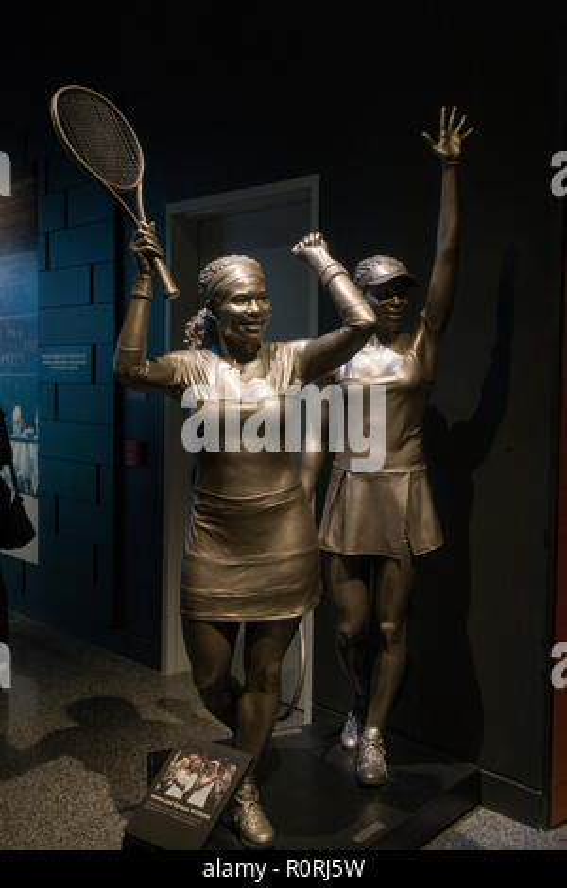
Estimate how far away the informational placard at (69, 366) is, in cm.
473.0
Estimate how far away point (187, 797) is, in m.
2.211
